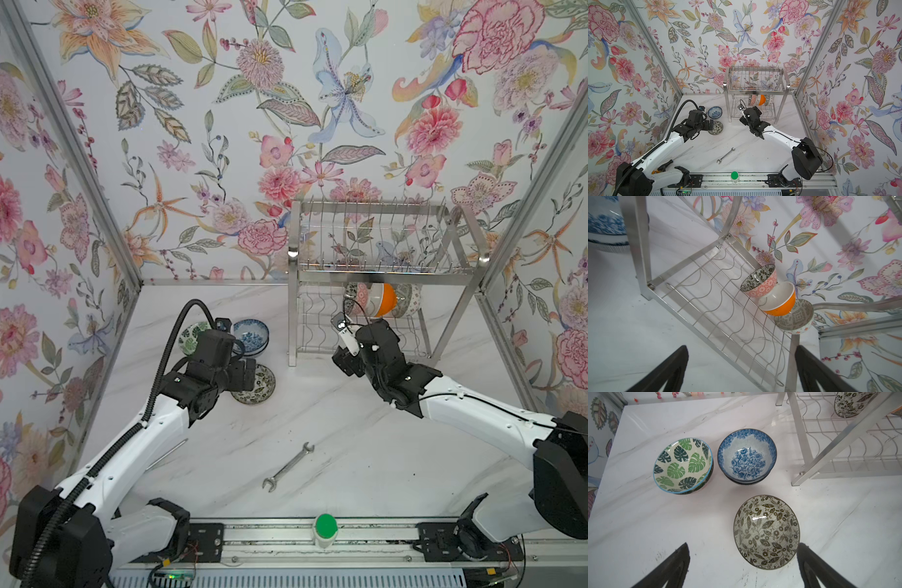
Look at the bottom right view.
Would you mind estimating how wide the black-and-white floral bowl near x=766, y=532 is? Answer in m. -> 0.113 meters
For the black-and-white floral bowl near x=766, y=532 and the green-leaf bowl near x=682, y=465, which is farther from the camera? -> Farther: the green-leaf bowl
the depth at the blue-and-white bowl near x=747, y=455? Answer in m. -> 0.265 meters or so.
